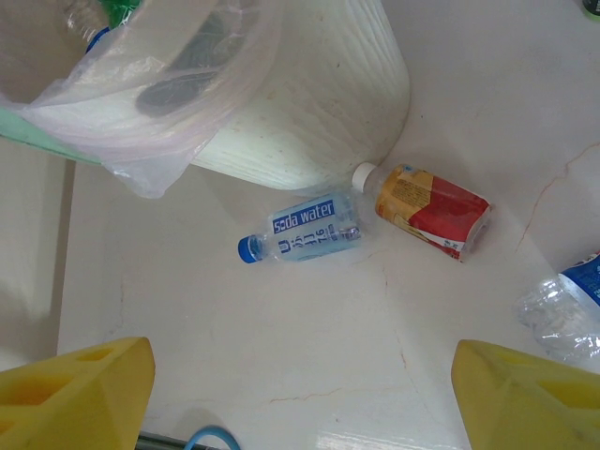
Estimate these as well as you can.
Query: Which one is less deep in the scene, point <376, 399> or point <53, 426>? Format: JSON
Result: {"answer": "point <53, 426>"}
Query: Along the viewing direction, how far away is point <432, 305>, in m? Format: JSON
Result: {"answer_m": 0.353}
Query: Estimate the distance that separates point <351, 238> and point <361, 249>. [m] Format: JSON
Result: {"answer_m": 0.044}
Query: What is the direct line distance between point <427, 107> and point <180, 191>, in m? Format: JSON
Result: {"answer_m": 0.382}
